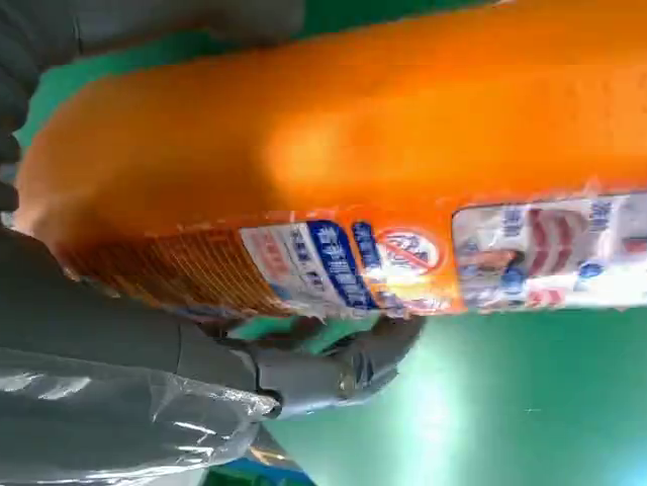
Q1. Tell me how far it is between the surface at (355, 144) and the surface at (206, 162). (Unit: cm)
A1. Somewhere around 3.7 cm.

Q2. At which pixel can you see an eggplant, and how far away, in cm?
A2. This photo doesn't show any eggplant.

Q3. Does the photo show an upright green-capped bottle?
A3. No.

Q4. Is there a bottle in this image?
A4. Yes.

